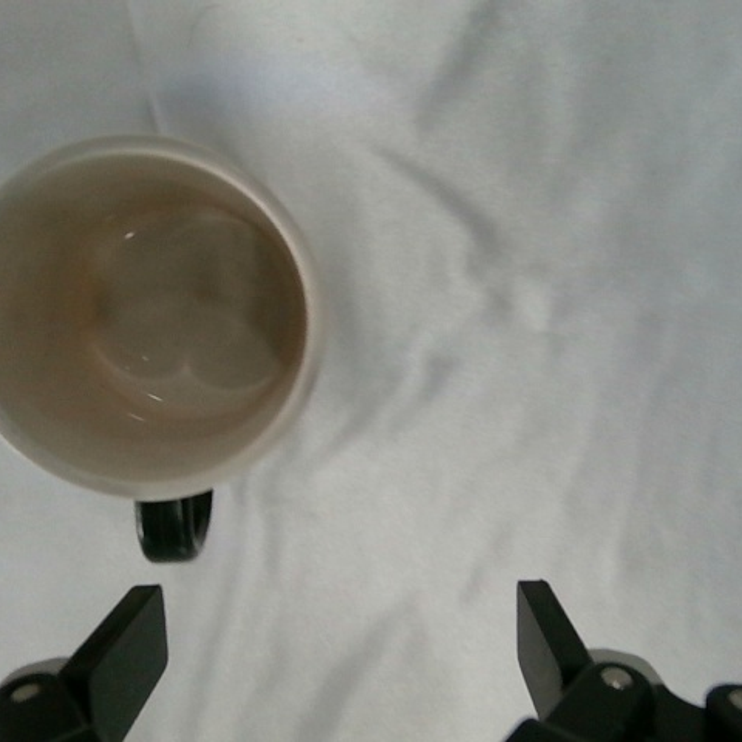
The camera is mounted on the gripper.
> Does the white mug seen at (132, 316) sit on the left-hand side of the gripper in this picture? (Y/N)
Y
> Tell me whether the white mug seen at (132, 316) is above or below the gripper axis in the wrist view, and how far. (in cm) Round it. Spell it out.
Up: seven centimetres
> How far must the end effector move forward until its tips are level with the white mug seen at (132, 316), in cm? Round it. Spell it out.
Eight centimetres
